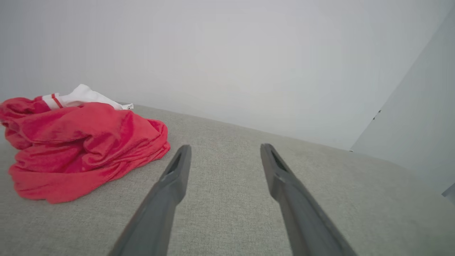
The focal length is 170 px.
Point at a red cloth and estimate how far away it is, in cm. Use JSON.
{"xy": [83, 143], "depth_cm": 22.8}
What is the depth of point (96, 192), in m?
0.22
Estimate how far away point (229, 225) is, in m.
0.22
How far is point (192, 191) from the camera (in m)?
0.25
